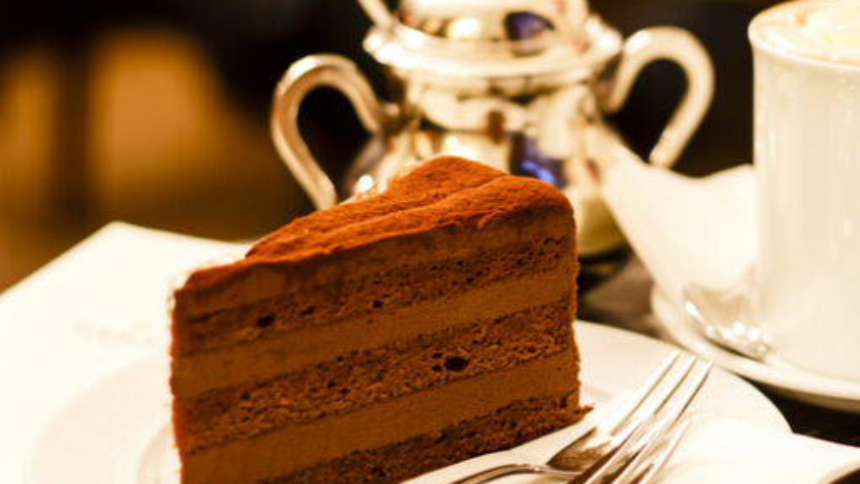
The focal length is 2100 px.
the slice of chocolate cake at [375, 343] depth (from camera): 56.2 centimeters
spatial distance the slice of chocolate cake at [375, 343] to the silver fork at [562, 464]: 6.0 centimeters
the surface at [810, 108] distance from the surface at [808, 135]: 0.8 centimeters
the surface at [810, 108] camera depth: 59.6 centimeters
